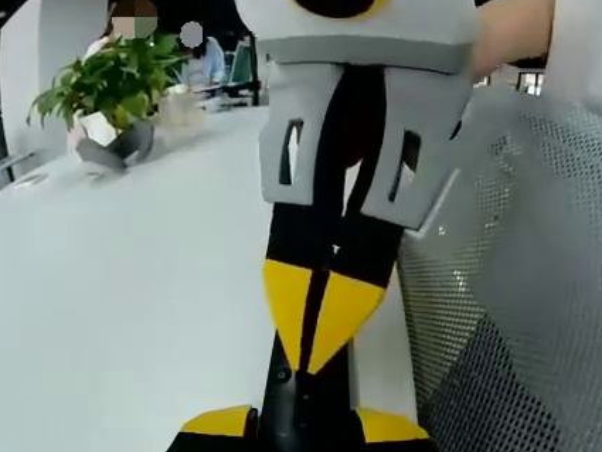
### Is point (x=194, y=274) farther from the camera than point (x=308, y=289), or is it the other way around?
point (x=194, y=274)

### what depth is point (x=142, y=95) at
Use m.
0.523

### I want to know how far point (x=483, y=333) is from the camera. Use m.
0.135

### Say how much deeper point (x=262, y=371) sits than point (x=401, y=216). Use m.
0.039

